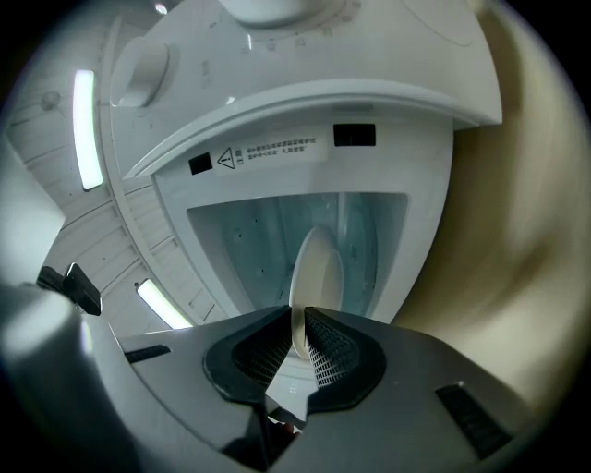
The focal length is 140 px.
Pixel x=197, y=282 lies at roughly 158.5 cm from the camera.
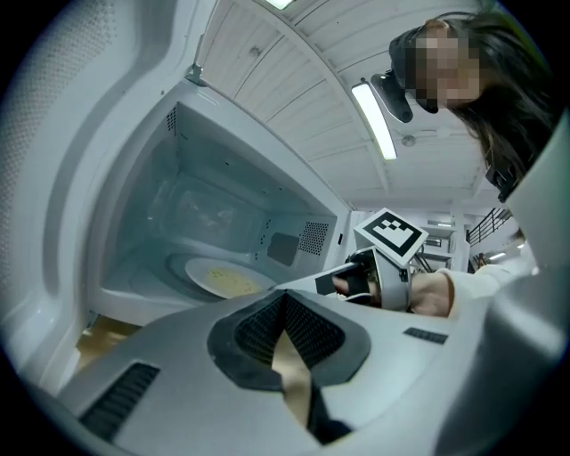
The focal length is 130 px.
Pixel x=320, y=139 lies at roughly 181.3 cm from the camera.
